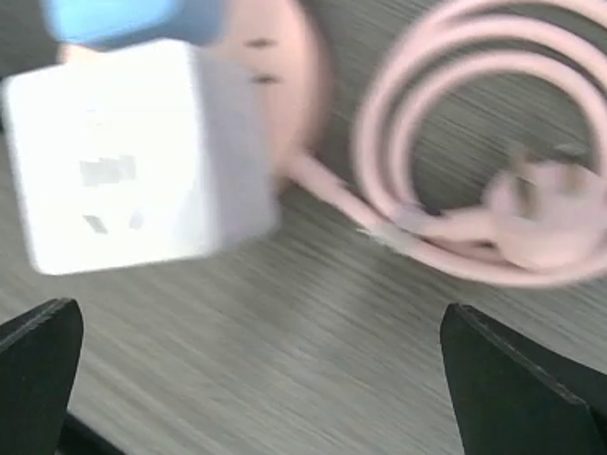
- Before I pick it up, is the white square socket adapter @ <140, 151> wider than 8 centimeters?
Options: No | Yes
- No
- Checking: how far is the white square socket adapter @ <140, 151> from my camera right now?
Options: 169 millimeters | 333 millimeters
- 169 millimeters
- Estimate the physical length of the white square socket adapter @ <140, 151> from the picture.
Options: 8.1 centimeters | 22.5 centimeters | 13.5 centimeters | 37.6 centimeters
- 8.1 centimeters
